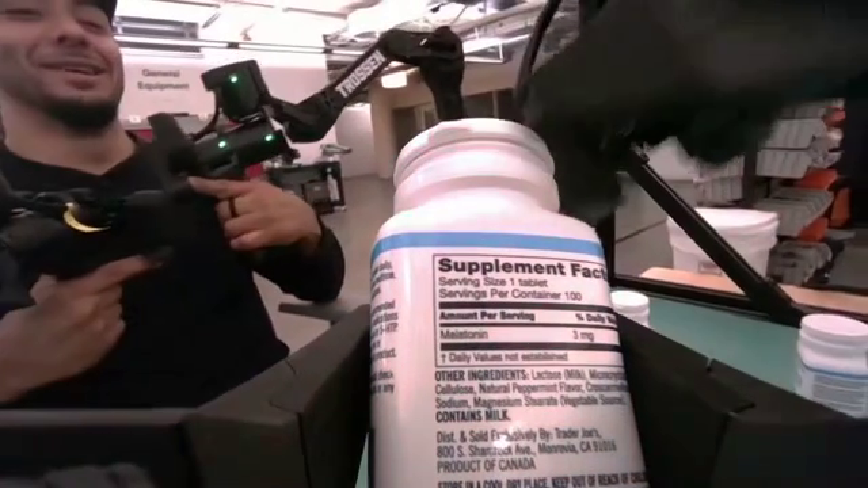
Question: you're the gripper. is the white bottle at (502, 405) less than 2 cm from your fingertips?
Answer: No.

